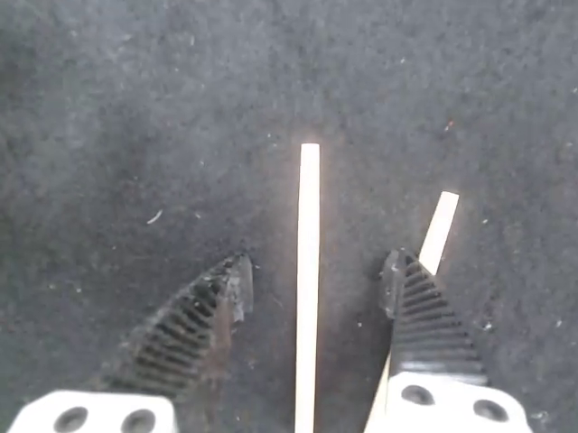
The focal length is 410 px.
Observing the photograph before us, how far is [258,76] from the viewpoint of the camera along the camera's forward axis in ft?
0.31

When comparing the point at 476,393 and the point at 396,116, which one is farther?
the point at 396,116

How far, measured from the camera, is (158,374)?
8.2 cm

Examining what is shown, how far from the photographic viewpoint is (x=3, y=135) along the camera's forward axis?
0.311 feet

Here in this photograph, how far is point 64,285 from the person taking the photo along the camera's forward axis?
10.8 centimetres

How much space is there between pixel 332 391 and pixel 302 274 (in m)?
0.04

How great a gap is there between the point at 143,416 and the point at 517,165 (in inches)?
4.11

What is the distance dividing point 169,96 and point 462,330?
85mm

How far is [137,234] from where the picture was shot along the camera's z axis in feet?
0.34

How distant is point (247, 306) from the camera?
0.11 metres

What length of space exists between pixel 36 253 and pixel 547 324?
0.15 meters

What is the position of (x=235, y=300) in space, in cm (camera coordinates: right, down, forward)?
(-1.7, 2.2, 10.6)

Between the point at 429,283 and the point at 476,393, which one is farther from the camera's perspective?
the point at 429,283

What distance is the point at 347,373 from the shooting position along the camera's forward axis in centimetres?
12.4

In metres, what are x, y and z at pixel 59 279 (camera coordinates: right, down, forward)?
(-0.063, 0.016, 0.107)

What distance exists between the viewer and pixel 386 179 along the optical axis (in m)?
0.11
